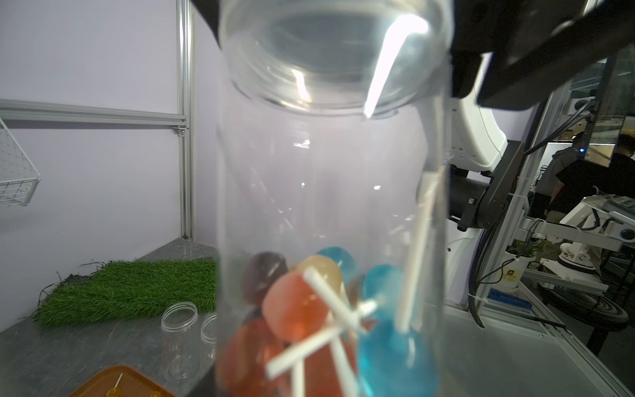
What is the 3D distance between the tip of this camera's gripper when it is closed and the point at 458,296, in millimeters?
774

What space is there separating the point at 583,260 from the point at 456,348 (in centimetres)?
133.5

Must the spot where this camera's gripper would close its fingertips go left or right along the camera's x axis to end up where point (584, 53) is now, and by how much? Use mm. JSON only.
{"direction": "right", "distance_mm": 65}

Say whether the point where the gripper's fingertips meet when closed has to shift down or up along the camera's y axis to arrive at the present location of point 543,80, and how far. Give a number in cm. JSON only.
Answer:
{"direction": "up", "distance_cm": 8.3}

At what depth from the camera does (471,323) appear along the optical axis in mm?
629

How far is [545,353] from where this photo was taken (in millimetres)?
574

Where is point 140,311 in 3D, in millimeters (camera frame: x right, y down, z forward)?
(-390, 234, 480)

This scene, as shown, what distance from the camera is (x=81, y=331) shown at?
17.38 inches

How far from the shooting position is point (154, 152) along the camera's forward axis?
2.258 ft

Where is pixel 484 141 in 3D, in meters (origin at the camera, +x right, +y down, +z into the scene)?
(0.213, -0.067, 0.290)

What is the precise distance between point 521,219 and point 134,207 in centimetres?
108.0

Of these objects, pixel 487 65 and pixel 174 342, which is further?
pixel 174 342

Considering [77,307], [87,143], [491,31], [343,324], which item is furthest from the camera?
[87,143]

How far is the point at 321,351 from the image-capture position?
1.95 inches

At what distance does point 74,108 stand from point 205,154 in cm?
34.3

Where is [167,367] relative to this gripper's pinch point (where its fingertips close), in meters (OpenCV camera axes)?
(-0.046, -0.003, -0.029)

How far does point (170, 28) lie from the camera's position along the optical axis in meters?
0.66

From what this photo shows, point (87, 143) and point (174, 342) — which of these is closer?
point (174, 342)

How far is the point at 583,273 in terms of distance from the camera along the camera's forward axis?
907 mm

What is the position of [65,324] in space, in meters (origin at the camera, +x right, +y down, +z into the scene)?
(-0.515, 0.243, 0.449)

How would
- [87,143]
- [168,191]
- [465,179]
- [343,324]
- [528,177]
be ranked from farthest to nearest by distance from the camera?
1. [168,191]
2. [528,177]
3. [87,143]
4. [465,179]
5. [343,324]

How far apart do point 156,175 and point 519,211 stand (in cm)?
105.2

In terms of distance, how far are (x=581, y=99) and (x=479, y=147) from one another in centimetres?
45.0

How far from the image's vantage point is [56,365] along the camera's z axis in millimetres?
382

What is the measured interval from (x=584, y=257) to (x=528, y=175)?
720mm

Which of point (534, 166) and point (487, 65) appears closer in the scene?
point (487, 65)

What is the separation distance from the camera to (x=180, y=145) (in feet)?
2.54
